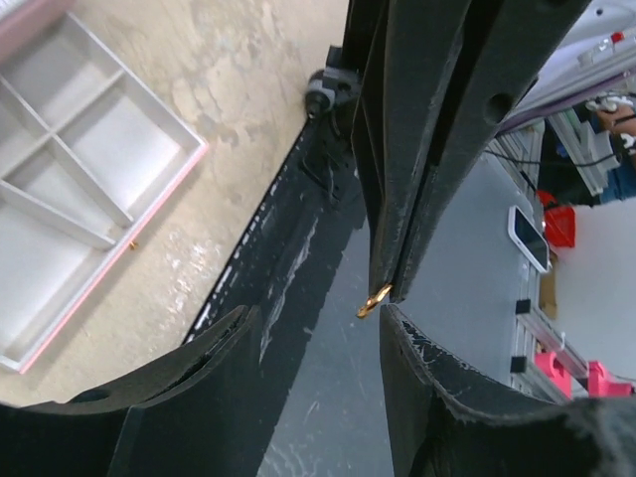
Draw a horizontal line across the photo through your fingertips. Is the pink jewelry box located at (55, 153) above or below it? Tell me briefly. In the photo, the pink jewelry box located at (55, 153) is above the fingertips.
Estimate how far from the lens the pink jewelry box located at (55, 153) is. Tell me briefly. About 0.301 m.
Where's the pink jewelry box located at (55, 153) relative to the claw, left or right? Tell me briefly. My answer: left.
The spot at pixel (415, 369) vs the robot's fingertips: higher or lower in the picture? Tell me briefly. In the picture, the spot at pixel (415, 369) appears lower than the robot's fingertips.
